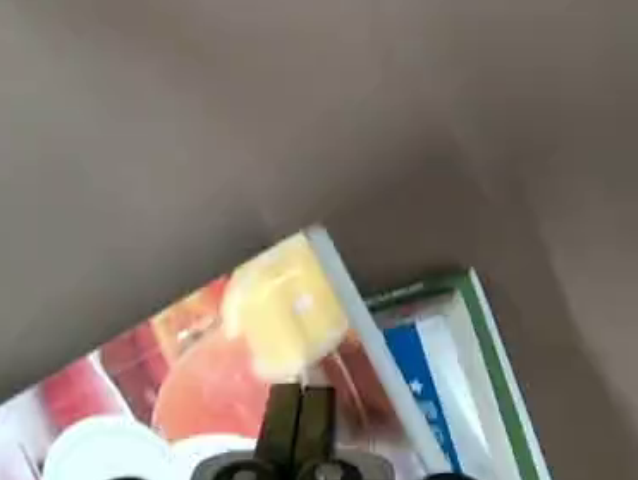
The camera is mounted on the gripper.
what's the real distance the point at (566, 76) to the point at (549, 277)
1) 12.3cm
2) 6.3cm
Answer: 2
Where along the depth axis is the point at (88, 76), counting from the camera?
1) 12.1cm
2) 25.7cm
Answer: 2
Camera-wise, the point at (179, 95) or the point at (549, 277), which is closer?
1) the point at (549, 277)
2) the point at (179, 95)
Answer: 1
dist the point at (88, 76) to the point at (308, 458)?
1) 19.1cm
2) 69.1cm
3) 36.3cm
Answer: 1
Which has the larger distance to the camera, the point at (566, 76) or the point at (308, 458)?
1) the point at (566, 76)
2) the point at (308, 458)
Answer: 1
Find the depth of the point at (282, 123).
1) 23.1cm
2) 36.1cm
Answer: 1
